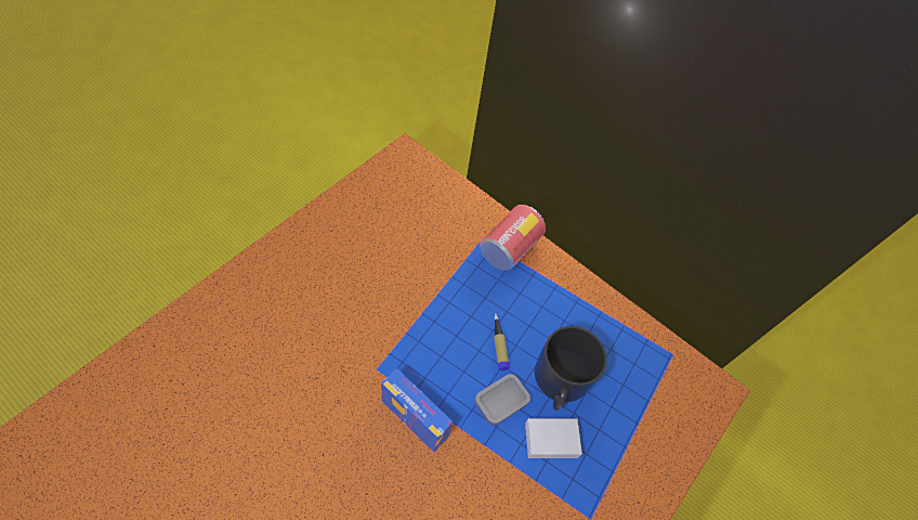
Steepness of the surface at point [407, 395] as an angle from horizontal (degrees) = 0
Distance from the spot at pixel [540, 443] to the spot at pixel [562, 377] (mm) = 128
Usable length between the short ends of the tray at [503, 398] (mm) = 68
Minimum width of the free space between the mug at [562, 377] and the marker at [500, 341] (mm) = 43
